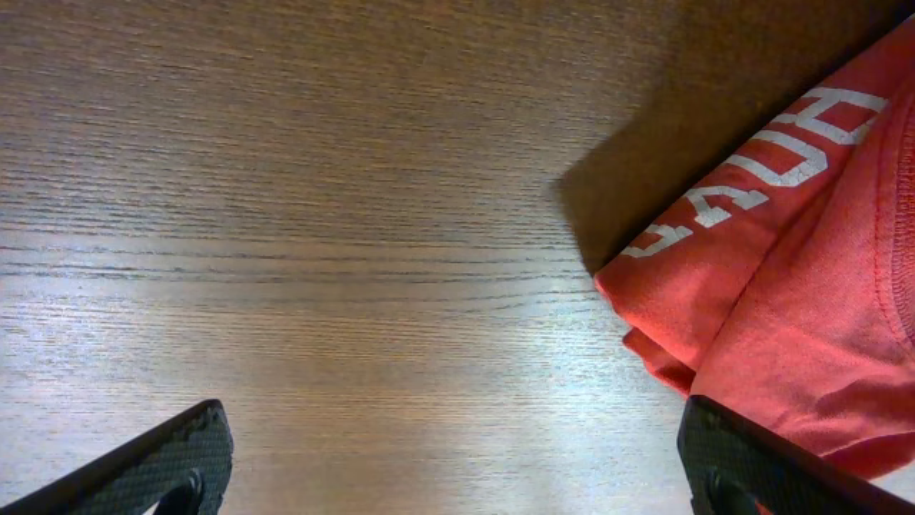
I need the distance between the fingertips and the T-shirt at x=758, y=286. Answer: 120 mm
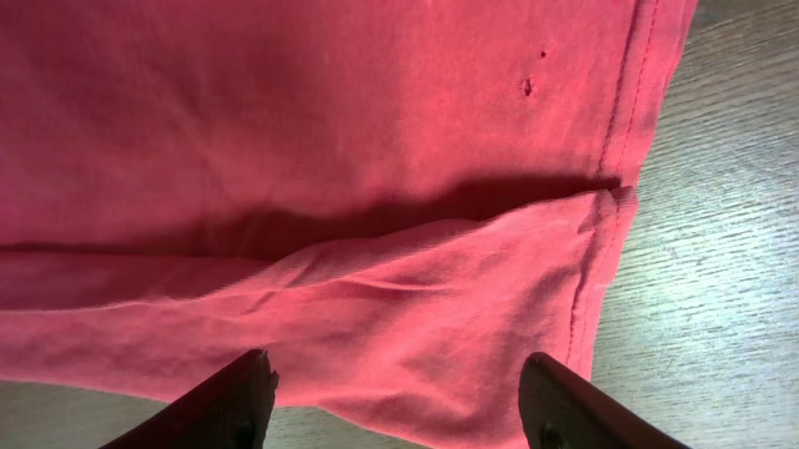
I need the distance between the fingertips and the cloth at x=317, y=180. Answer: 90 mm
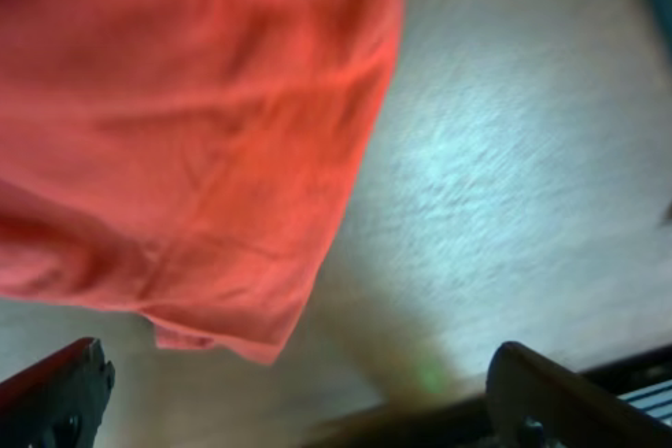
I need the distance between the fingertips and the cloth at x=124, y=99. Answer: 118 mm
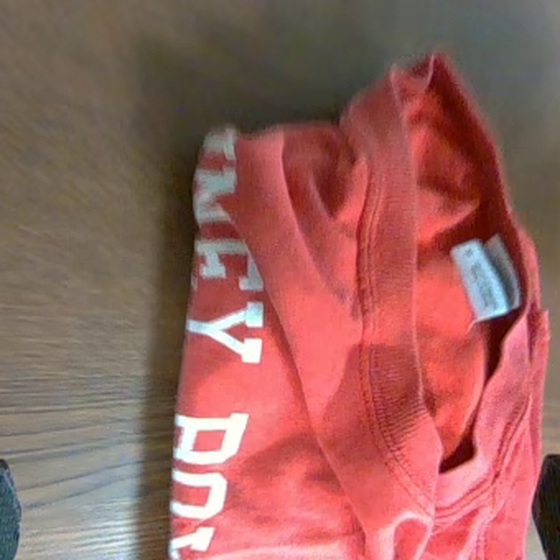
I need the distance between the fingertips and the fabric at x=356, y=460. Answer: 115 mm
